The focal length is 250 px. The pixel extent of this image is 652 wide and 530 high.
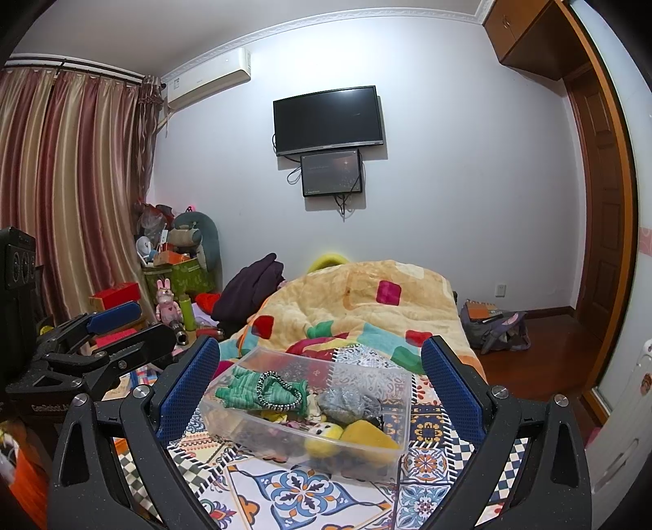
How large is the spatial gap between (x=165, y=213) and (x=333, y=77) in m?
1.715

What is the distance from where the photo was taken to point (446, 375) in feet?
0.284

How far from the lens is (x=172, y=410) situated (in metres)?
0.067

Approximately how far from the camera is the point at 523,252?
1395 millimetres

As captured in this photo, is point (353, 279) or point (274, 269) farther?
point (274, 269)

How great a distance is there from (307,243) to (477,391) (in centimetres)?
172.8

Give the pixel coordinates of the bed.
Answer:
(310, 497)

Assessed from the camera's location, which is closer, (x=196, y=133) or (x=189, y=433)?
(x=189, y=433)

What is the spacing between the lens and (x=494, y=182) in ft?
4.397

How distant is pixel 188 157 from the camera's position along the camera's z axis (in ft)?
5.927

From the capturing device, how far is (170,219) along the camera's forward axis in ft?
6.102

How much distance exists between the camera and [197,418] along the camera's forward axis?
30.6 centimetres

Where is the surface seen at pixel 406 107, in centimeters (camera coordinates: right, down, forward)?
(59.0, -109.1, 135.9)

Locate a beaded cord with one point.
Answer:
(281, 391)

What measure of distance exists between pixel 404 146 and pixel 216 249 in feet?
5.083

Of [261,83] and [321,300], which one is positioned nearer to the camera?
[321,300]

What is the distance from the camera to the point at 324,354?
0.515 meters

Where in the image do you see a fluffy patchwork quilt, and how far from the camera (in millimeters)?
(359, 302), 860 millimeters

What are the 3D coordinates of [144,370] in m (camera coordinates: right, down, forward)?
(-0.623, 0.355, 0.688)

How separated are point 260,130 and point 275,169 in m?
0.342
